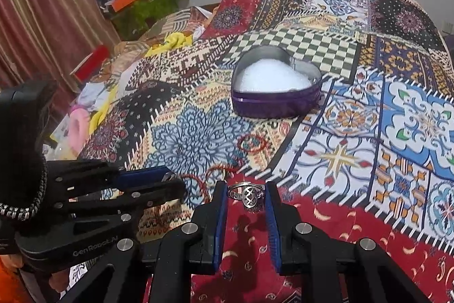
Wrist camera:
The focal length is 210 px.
The estimated width of the purple heart-shaped box is 9.2 cm.
From the viewpoint of this photo, the patterned bedspread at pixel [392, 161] is 15.0 cm away.
The scene depth at the purple heart-shaped box is 20.2 cm.
